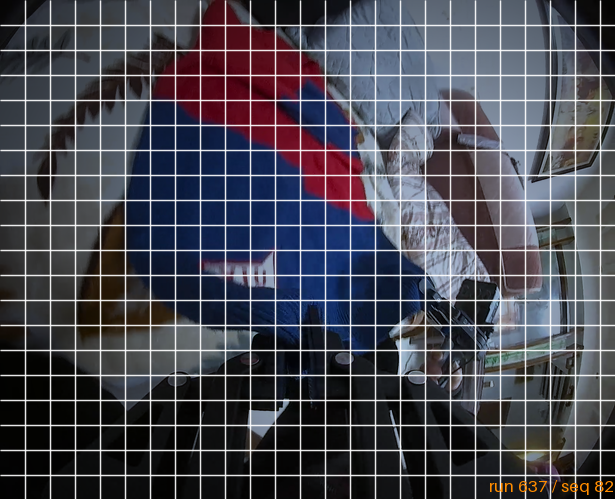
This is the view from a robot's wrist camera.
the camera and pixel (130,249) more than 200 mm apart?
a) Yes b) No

b

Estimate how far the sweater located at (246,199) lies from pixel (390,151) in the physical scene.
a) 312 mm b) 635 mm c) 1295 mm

b

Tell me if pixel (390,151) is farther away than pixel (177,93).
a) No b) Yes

b

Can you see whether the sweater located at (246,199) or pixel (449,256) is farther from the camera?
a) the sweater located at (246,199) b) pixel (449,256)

b

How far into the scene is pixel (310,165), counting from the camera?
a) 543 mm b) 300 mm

b

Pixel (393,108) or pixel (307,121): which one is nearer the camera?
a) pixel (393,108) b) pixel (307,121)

b

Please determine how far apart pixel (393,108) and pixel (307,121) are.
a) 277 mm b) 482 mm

b

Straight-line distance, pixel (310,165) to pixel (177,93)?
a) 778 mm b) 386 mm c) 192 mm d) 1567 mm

c

